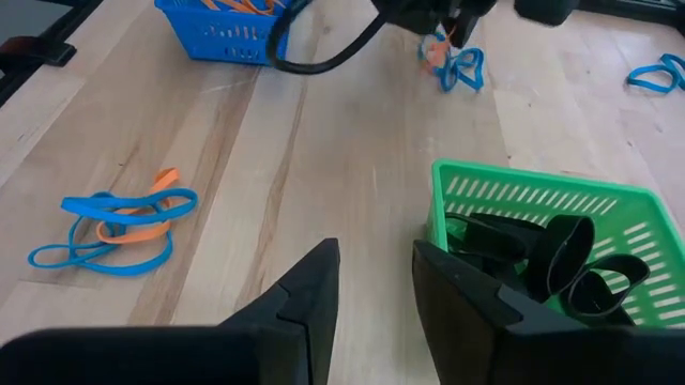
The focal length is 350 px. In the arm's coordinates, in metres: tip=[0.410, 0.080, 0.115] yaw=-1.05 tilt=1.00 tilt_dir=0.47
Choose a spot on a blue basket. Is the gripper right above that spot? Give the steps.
Blue basket: at (222, 35)
Where the gripper would land: (346, 345)
Error right in the picture ≈ -0.113 m
Error up in the picture ≈ 0.239 m
Picture right, in the arm's axes = (cos(yaw), sin(yaw)) = (cos(-1.05), sin(-1.05)) = (0.498, -0.867)
Picture up, in the arm's axes = (-sin(yaw), cos(yaw)) = (0.867, 0.498)
Move = error right · picture right + error up · picture up = -0.113 · (0.498, -0.867) + 0.239 · (0.867, 0.498) = (0.151, 0.217) m
Target = tip + move = (0.410, 0.080) + (0.151, 0.217) = (0.561, 0.297) m
Length of the move = √(0.151² + 0.217²) = 0.264 m
Lined up (within 0.02 m)? 0.264 ≥ 0.02, so no
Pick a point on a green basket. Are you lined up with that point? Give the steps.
Green basket: at (527, 196)
Where the gripper would land: (346, 345)
Error right in the picture ≈ 0.120 m
Error up in the picture ≈ 0.088 m
Picture right, in the arm's axes = (cos(yaw), sin(yaw)) = (cos(-1.05), sin(-1.05)) = (0.498, -0.867)
Picture up, in the arm's axes = (-sin(yaw), cos(yaw)) = (0.867, 0.498)
Move = error right · picture right + error up · picture up = 0.120 · (0.498, -0.867) + 0.088 · (0.867, 0.498) = (0.136, -0.060) m
Target = tip + move = (0.410, 0.080) + (0.136, -0.060) = (0.546, 0.020) m
Length of the move = √(0.136² + (-0.060)²) = 0.149 m
Lined up (within 0.02 m)? 0.149 ≥ 0.02, so no
